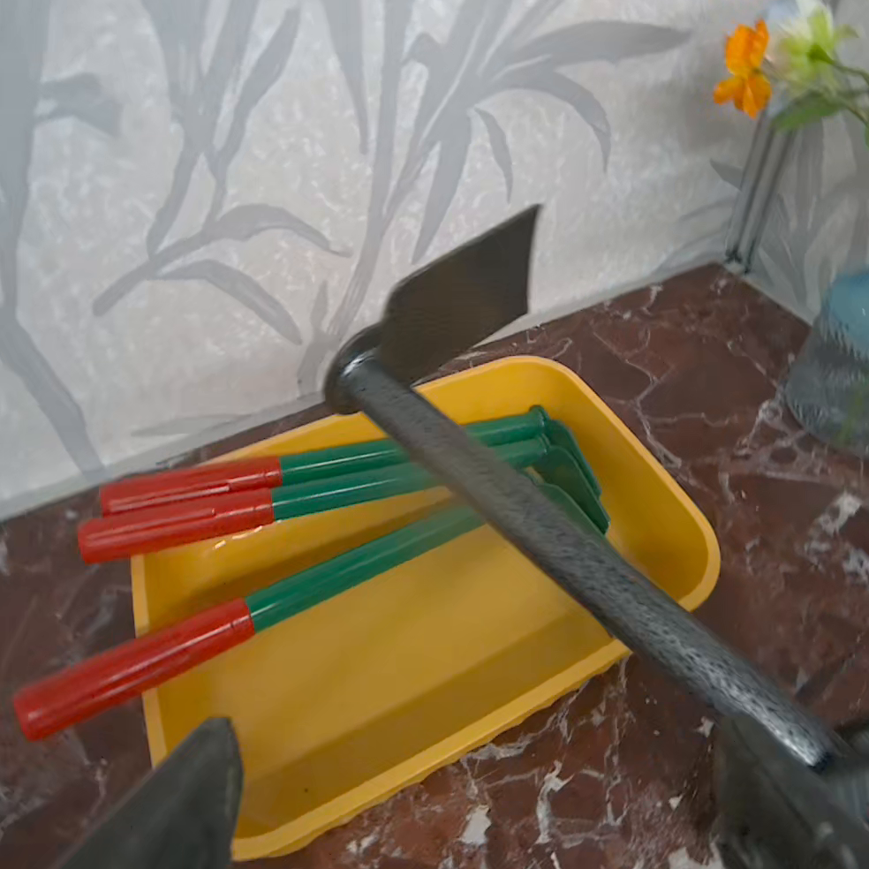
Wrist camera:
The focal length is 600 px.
Operator: To center the gripper on the storage box @ column 459, row 662, go left or right?
Robot: Left.
Operator: what's the forward distance to the storage box @ column 459, row 662 from the fingertips along the gripper's pointing direction
Robot: 0.227 m.
